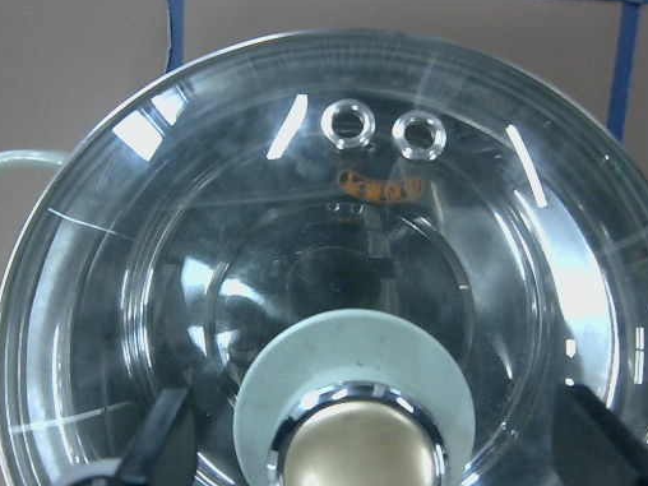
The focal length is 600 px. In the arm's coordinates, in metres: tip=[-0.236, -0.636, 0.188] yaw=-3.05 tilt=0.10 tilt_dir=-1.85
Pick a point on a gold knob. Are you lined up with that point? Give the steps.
Gold knob: pixel (357, 467)
Going straight down, the gripper lands at: (372, 404)
Error right in the picture ≈ -0.006 m
Error up in the picture ≈ -0.009 m
Picture right, in the arm's axes = (cos(yaw), sin(yaw)) = (cos(-3.05), sin(-3.05)) = (-0.996, -0.091)
Picture up, in the arm's axes = (-sin(yaw), cos(yaw)) = (0.091, -0.996)
Move = error right · picture right + error up · picture up = -0.006 · (-0.996, -0.091) + (-0.009) · (0.091, -0.996) = (0.005, 0.010) m
New position = tip + move = (-0.236, -0.636) + (0.005, 0.010) = (-0.231, -0.626) m
Length of the move = √(0.005² + 0.010²) = 0.011 m
Lined up (within 0.02 m)? 0.011 < 0.02, so yes
